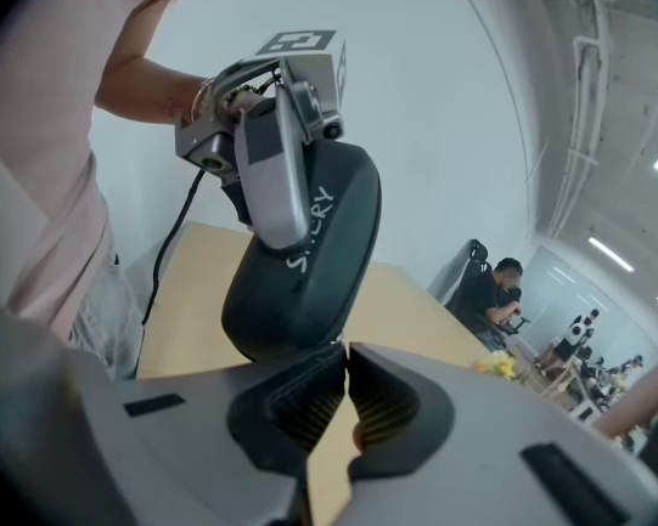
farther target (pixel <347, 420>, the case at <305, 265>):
pixel <347, 420>
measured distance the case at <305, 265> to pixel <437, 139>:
88.7 cm
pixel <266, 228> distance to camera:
10.0 cm
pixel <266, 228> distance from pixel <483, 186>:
145.0 cm
